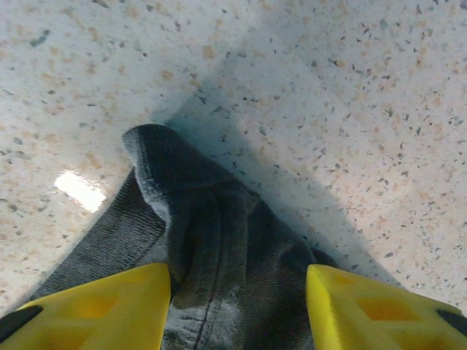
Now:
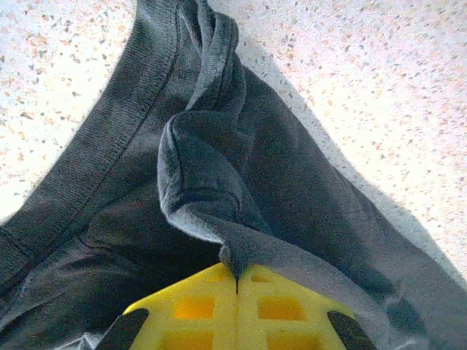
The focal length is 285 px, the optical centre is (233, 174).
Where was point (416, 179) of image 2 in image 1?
out of view
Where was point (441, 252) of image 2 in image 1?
out of view
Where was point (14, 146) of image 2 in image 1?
[82, 52]
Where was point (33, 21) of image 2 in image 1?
out of view
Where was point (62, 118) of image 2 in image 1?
[149, 9]
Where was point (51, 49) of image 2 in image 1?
out of view
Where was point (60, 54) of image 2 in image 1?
out of view
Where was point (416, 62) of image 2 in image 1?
out of view
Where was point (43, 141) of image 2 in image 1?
[121, 45]
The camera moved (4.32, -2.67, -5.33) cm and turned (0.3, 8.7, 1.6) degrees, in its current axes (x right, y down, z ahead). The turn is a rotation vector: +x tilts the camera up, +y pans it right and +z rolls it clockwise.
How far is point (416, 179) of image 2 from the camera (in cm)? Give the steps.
In image 1: out of view, so can't triangulate
Estimated depth ≈ 22.5 cm
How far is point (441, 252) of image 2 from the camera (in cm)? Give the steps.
In image 1: out of view, so can't triangulate
Estimated depth ≈ 26.3 cm
